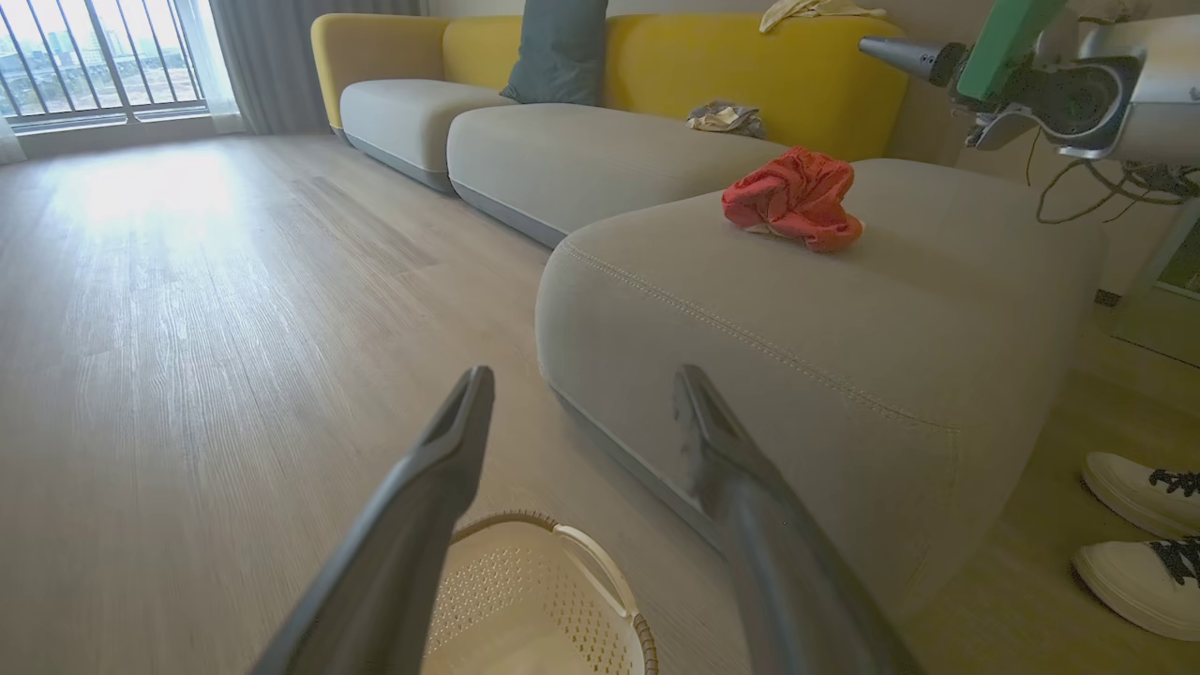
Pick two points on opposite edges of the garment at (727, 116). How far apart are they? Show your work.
Actual span ≈ 18.8 cm
Edges: (690, 112), (761, 121)
Span in pixels = √((761 - 690)² + (121 - 112)²) = 72 px
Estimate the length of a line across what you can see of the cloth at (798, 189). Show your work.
Actual span ≈ 11.2 cm
Edges: (784, 237), (811, 151)
Span in pixels = √((811 - 784)² + (237 - 151)²) = 90 px
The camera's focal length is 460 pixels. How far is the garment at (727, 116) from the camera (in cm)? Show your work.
Depth = focal length · actual span / span in pixels = 460 · 18.8 / 72 = 120.1 cm
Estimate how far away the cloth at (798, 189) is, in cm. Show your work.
Depth = focal length · actual span / span in pixels = 460 · 11.2 / 90 = 57.2 cm
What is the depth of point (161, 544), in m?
0.573
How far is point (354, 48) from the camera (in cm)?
228.4
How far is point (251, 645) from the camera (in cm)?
48.4
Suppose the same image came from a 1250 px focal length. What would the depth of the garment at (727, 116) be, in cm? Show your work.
Depth = focal length · actual span / span in pixels = 1250 · 18.8 / 72 = 326.4 cm
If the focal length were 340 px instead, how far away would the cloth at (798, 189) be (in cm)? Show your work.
Depth = focal length · actual span / span in pixels = 340 · 11.2 / 90 = 42.3 cm
